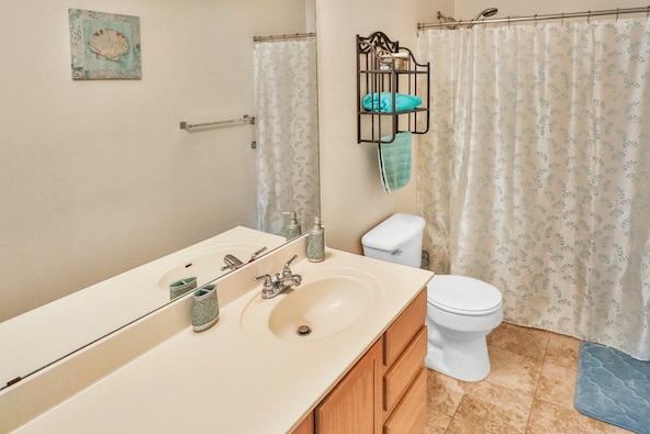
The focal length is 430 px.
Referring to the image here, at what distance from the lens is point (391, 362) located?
4.53 feet

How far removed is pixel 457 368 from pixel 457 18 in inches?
94.8

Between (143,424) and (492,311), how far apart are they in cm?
171

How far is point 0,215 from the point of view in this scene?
0.89m

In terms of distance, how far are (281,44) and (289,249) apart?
2.55 ft

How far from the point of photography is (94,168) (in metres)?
1.04

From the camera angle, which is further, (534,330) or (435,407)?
(534,330)

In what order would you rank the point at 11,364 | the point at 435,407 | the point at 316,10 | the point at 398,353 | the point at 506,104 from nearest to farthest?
the point at 11,364 → the point at 398,353 → the point at 316,10 → the point at 435,407 → the point at 506,104

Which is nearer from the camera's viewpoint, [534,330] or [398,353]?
[398,353]

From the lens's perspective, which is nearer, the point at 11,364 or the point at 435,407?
the point at 11,364

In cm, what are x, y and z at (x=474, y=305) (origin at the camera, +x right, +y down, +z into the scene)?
(74, 44, 213)

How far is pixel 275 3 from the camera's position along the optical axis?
1537 millimetres

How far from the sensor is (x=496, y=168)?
2622 mm

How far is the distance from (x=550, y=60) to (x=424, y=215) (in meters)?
1.17

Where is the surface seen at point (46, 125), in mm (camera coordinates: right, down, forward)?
(-606, -199, 943)

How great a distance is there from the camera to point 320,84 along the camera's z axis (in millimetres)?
1830

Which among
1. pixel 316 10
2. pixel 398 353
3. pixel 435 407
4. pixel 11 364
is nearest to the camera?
pixel 11 364

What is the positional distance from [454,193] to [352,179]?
918 mm

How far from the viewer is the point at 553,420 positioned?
78.9 inches

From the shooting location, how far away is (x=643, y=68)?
2.20m

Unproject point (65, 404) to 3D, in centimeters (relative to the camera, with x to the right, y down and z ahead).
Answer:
(-58, 42, 96)

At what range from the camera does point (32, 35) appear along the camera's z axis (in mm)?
898

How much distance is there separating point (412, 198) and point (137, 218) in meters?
2.03
